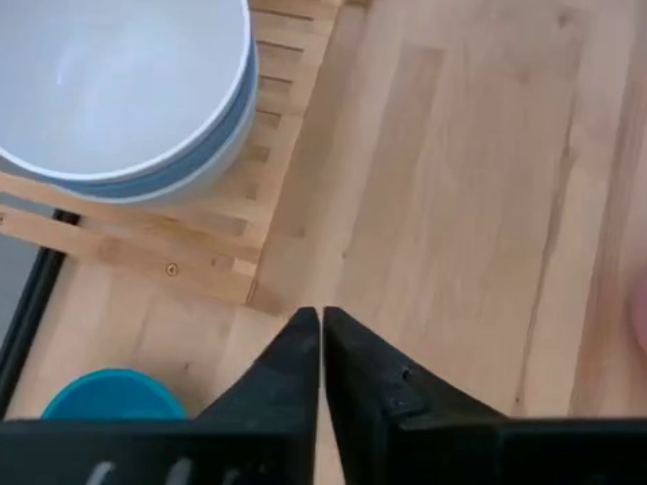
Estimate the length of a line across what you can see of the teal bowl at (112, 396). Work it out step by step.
Real span ≈ 10.6 cm
Edge pixels: (57, 394), (171, 394)
Span in the image = 171 − 57 = 114 px
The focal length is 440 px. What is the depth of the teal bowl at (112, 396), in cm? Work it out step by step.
Distance = focal length × real span / span in the image = 440 × 10.6 / 114 = 40.9 cm
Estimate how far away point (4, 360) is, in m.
0.46
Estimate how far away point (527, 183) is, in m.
0.45
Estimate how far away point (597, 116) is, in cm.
45.2
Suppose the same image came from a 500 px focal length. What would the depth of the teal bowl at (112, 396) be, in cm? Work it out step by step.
Distance = focal length × real span / span in the image = 500 × 10.6 / 114 = 46.5 cm
